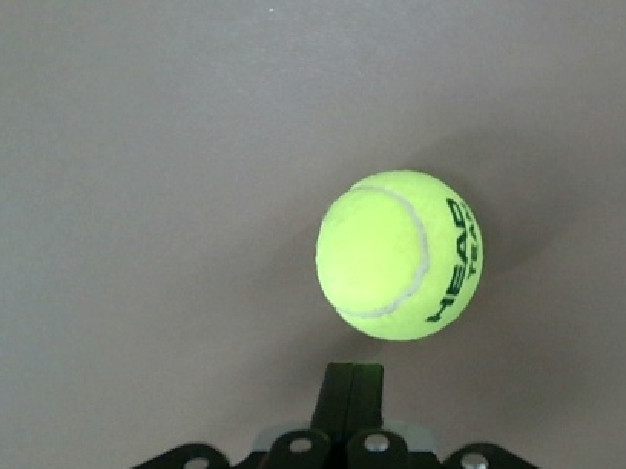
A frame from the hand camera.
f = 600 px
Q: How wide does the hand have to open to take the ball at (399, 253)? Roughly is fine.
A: 65 mm.
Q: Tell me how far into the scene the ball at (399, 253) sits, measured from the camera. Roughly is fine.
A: 215 mm.
